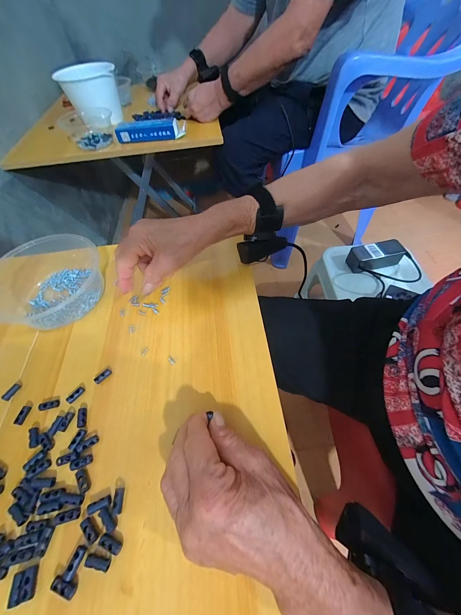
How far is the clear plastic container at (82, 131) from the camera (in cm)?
62.9
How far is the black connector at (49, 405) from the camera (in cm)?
25.0
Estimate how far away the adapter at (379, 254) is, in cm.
62.1
